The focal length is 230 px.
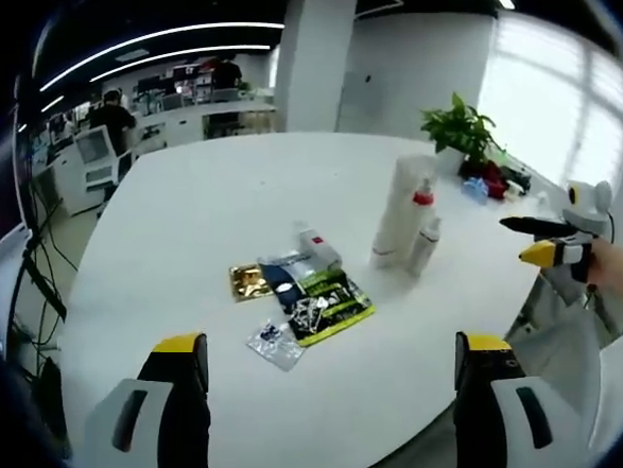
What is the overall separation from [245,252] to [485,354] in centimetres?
35.2

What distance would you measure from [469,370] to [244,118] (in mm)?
3685

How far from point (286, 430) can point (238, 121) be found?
3598 mm

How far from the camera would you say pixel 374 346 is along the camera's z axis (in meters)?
0.25

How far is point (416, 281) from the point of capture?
0.34m

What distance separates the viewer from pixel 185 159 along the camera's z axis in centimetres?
70.8

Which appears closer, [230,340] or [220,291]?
[230,340]

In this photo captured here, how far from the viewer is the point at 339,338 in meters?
0.26

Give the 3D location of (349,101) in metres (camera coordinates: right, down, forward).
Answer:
(0.570, -2.094, 3.064)

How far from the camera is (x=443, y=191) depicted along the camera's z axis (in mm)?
685

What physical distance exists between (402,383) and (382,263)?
0.651 ft

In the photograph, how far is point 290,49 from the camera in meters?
2.05

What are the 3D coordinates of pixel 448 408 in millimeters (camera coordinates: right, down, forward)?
(161, 210, 170)

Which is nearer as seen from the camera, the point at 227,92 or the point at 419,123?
the point at 419,123

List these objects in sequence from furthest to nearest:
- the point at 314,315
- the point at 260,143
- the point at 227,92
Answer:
the point at 227,92 → the point at 260,143 → the point at 314,315

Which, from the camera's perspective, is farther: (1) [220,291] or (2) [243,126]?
(2) [243,126]

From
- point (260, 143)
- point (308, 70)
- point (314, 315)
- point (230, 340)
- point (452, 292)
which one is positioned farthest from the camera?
point (308, 70)

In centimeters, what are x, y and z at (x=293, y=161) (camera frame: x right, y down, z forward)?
(-6.1, -23.8, 71.7)

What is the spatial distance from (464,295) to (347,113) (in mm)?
3522

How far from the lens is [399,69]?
2.16 m

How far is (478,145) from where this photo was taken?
2.416 ft

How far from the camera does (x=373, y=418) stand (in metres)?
0.17

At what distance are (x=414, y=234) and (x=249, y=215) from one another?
0.32 m
